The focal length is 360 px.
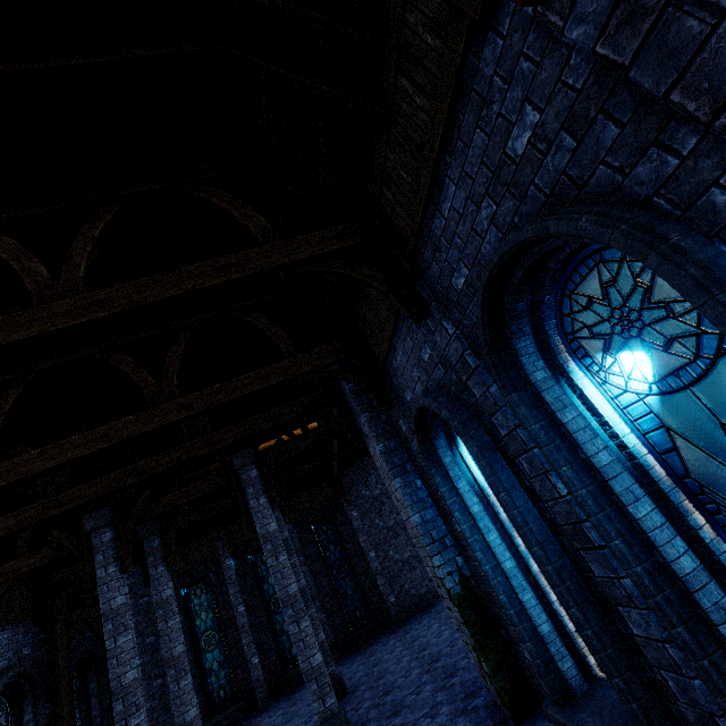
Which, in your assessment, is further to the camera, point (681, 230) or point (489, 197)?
point (489, 197)

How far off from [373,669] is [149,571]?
8037mm

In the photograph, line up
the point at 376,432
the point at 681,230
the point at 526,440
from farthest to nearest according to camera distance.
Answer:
the point at 376,432 > the point at 526,440 > the point at 681,230

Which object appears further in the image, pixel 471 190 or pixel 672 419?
pixel 471 190

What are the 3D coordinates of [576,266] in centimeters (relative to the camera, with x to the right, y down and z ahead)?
(173, -78, 294)

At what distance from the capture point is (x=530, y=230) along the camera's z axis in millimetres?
2400

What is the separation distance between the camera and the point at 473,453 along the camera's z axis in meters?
4.30

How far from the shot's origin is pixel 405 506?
288 inches

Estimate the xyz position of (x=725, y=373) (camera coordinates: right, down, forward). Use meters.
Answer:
(2.26, 0.07, 2.26)

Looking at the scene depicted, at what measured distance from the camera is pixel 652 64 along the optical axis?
66.6 inches

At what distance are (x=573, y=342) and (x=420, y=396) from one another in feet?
9.55

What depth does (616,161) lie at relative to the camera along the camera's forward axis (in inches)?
80.3

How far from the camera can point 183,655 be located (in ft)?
36.3

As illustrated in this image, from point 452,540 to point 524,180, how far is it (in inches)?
253

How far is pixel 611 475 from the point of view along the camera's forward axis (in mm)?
2848

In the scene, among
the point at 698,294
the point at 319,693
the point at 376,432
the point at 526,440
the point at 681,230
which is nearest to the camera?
the point at 698,294

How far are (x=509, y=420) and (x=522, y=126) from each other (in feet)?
8.44

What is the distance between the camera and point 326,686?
8.56 m

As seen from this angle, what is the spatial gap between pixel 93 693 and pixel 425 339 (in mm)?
16901

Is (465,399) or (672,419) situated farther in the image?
(465,399)

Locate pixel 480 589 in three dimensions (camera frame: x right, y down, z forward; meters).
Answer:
(2.10, 4.06, 6.51)

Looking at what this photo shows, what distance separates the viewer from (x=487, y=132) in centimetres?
279

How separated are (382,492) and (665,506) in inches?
648
